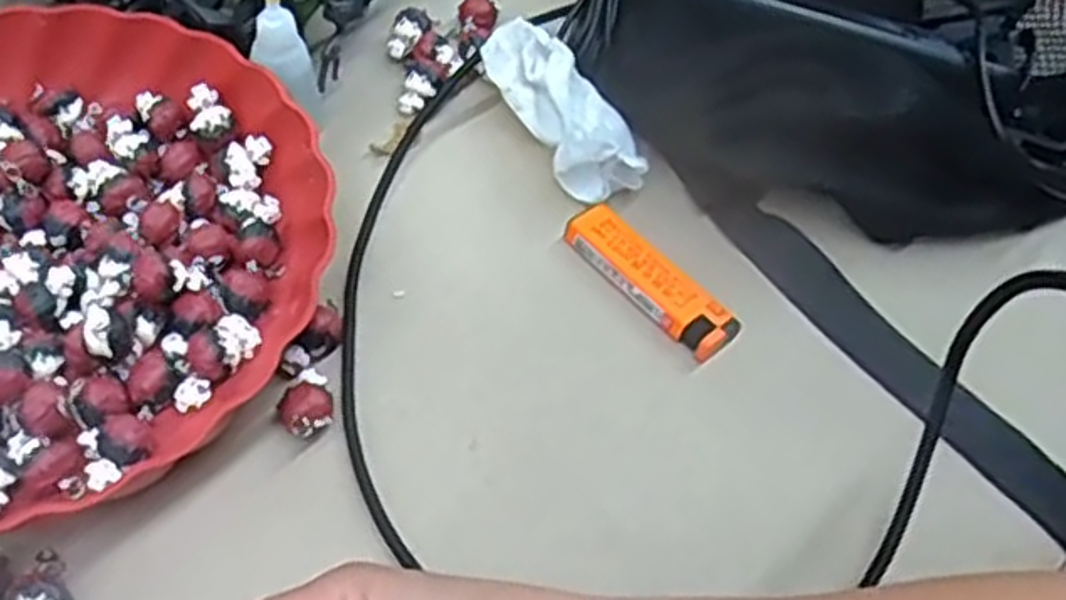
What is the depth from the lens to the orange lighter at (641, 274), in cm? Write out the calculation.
Opposite edges: (576, 214), (725, 346)
True size across the view ≈ 8.3 cm
Apparent size = √((725 − 576)² + (346 − 214)²) = 199 px
Focal length ≈ 1030 px
Distance from the camera = focal length × true size ÷ apparent size = 1030 × 8.3 ÷ 199 = 43.0 cm
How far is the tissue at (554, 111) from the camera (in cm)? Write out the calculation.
Opposite edges: (503, 23), (618, 192)
True size across the view ≈ 9.4 cm
Apparent size = √((618 − 503)² + (192 − 23)²) = 204 px
Distance from the camera = focal length × true size ÷ apparent size = 1030 × 9.4 ÷ 204 = 47.5 cm
